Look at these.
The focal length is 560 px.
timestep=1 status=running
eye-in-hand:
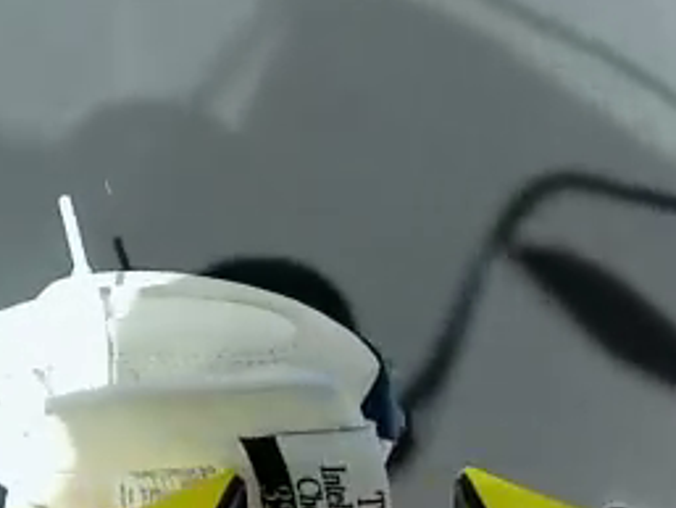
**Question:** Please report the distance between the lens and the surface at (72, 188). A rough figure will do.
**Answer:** 0.19 m

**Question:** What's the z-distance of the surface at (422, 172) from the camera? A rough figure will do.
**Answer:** 0.21 m

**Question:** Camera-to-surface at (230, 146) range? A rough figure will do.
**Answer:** 0.20 m

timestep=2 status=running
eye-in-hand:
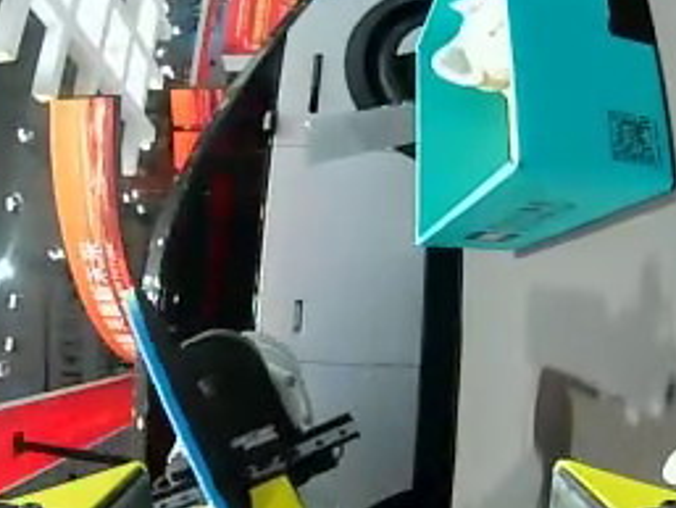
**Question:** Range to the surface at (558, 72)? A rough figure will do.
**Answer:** 0.38 m

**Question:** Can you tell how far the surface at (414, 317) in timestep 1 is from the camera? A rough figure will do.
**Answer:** 0.21 m

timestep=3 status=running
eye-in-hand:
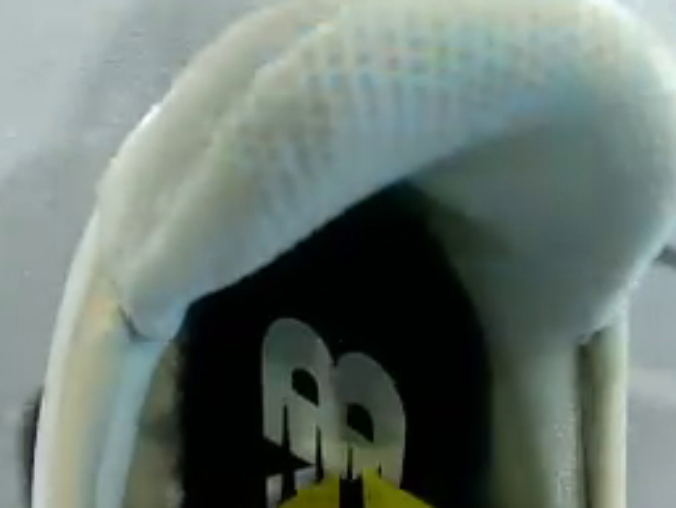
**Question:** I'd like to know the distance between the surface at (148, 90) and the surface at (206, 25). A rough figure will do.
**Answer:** 0.03 m

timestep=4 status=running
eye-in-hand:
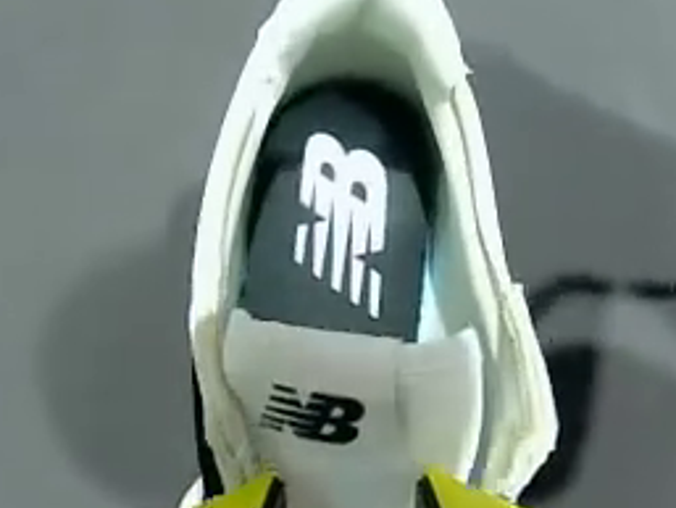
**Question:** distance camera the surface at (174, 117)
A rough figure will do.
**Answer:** 0.23 m

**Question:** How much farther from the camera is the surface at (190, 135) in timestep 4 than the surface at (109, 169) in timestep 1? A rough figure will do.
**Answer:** 0.04 m

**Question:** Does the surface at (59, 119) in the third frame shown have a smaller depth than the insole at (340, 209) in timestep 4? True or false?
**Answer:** true

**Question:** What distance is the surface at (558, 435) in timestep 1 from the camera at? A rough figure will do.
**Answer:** 0.22 m

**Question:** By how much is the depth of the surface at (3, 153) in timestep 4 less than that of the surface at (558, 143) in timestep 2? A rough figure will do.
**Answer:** 0.15 m

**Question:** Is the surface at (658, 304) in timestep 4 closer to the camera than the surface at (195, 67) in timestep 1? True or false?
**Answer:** false

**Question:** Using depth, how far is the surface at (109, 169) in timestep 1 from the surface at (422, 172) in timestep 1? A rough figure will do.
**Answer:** 0.12 m

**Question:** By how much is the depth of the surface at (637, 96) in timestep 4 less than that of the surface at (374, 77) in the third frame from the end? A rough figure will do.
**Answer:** 2.57 m

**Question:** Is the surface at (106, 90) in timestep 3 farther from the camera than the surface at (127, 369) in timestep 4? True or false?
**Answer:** false

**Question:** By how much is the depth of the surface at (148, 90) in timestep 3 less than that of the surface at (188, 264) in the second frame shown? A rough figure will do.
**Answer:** 2.57 m

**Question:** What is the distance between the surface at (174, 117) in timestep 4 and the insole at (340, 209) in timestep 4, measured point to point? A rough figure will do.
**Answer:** 0.10 m

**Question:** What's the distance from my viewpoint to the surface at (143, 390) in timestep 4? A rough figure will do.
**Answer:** 0.21 m

